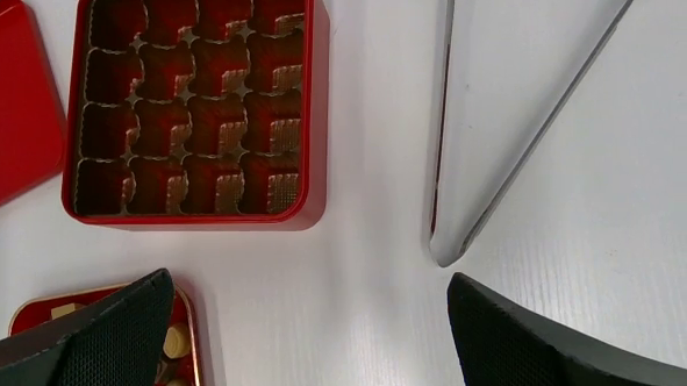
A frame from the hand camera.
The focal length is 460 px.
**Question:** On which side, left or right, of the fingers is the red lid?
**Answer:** Left.

